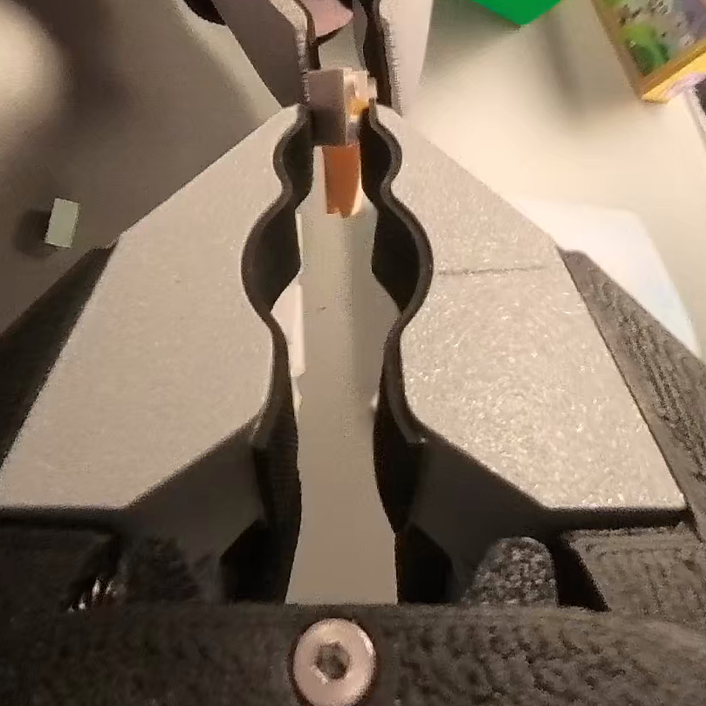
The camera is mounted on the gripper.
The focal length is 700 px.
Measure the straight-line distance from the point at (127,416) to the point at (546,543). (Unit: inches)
Roughly 1.7 inches.
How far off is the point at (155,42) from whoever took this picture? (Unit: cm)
The point at (155,42) sits about 27.9 centimetres away.
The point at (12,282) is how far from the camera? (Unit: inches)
I'd say 8.8 inches.
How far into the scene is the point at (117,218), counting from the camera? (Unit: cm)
It's about 25.0 centimetres away.
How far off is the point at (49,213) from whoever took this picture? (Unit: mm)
It's roughly 236 millimetres from the lens.
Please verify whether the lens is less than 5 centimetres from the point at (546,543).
No
